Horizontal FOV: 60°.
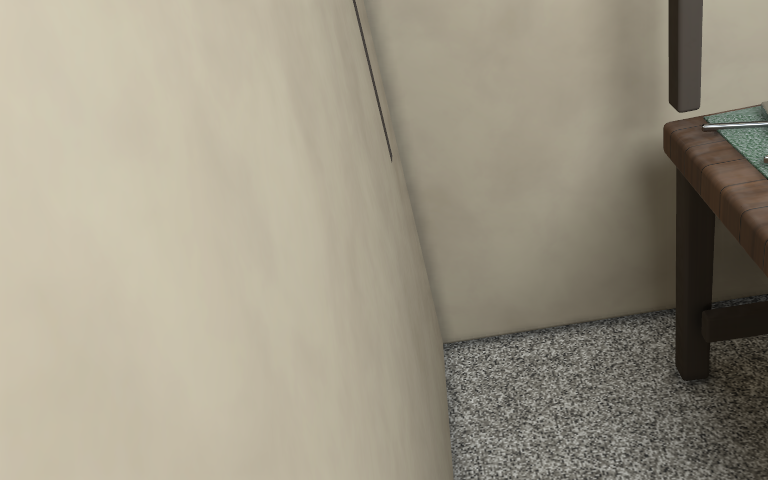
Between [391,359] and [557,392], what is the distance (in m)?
0.981

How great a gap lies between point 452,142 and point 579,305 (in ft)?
2.211

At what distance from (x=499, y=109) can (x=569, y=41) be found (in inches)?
9.11

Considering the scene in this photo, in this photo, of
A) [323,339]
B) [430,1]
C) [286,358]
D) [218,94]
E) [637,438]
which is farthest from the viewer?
[637,438]

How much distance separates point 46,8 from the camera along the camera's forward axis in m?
0.279

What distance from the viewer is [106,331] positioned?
280mm

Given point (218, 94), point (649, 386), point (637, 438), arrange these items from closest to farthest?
point (218, 94), point (637, 438), point (649, 386)

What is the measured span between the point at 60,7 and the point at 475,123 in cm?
148.6

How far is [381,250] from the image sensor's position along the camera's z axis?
1122 millimetres

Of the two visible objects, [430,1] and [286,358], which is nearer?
[286,358]

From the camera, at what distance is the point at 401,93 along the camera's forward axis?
167.4 centimetres

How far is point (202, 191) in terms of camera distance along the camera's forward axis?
40.8cm

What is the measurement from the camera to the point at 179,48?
412 mm

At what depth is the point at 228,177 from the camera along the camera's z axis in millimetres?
458

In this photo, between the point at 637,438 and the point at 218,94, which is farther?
the point at 637,438

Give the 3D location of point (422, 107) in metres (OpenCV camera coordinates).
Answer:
(0.099, -0.340, 1.692)

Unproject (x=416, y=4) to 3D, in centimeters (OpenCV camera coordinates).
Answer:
(7.7, -55.7, 155.9)

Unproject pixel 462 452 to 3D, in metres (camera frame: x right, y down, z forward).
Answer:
(0.207, 0.562, 1.744)

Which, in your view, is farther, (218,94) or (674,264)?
(674,264)

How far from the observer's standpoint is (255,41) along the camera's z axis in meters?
0.585

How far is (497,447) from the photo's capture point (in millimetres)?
1732

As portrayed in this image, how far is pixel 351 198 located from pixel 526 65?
891 millimetres

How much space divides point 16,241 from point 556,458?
163.2cm
